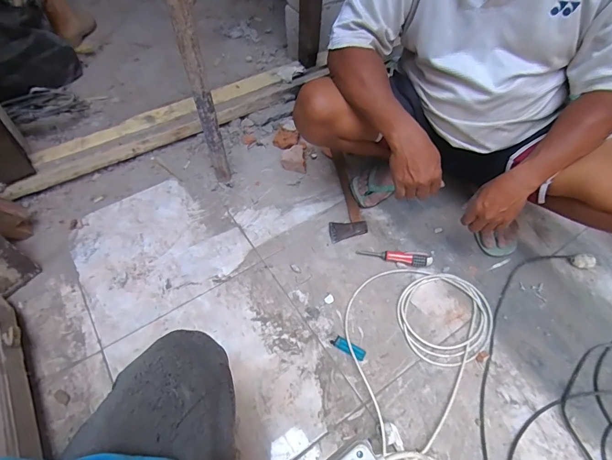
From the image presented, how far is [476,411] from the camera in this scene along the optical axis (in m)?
0.705

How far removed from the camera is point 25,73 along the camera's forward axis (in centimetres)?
120.0

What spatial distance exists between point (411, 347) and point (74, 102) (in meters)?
1.247

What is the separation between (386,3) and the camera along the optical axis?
0.677 m

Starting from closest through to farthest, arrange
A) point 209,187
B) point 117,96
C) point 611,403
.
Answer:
point 611,403 → point 209,187 → point 117,96

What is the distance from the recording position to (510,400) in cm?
71.5

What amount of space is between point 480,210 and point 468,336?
27.6 centimetres

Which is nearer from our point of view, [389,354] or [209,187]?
[389,354]

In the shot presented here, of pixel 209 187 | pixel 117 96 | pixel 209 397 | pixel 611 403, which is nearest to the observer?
pixel 209 397

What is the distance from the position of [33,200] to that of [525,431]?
1300mm

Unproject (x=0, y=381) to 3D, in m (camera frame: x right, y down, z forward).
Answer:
(-0.551, 0.273, 0.653)

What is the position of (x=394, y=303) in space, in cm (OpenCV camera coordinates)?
(20.4, 16.8, 83.1)

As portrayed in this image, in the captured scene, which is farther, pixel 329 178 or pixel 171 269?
pixel 329 178

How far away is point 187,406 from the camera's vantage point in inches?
15.15

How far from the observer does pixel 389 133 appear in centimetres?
66.5

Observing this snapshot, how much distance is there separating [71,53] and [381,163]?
1149 mm

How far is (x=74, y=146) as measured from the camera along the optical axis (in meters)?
1.034

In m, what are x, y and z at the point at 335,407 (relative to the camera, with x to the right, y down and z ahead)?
(0.059, 0.347, 0.710)

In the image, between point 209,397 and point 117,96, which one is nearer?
point 209,397

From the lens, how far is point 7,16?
1137mm

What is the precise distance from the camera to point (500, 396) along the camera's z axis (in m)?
0.720

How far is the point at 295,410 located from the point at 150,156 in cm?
83.6

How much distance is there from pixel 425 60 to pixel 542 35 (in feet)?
0.655
